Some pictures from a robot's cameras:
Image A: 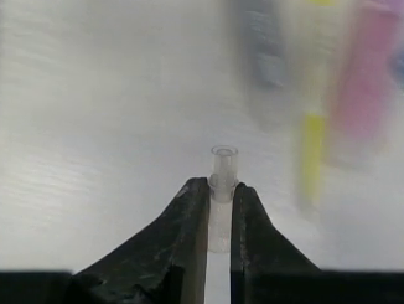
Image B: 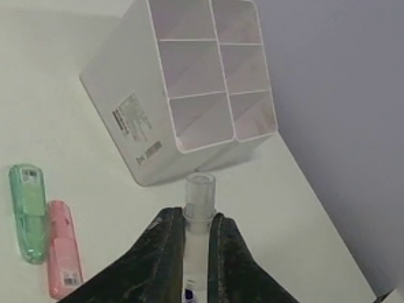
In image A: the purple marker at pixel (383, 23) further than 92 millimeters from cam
yes
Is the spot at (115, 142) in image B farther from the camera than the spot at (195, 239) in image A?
yes
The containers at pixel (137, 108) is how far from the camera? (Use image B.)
approximately 522 millimeters
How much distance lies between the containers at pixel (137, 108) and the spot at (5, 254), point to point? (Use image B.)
approximately 186 millimeters
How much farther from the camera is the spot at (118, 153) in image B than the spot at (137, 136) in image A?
326 millimeters
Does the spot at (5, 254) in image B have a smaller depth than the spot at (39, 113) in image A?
no
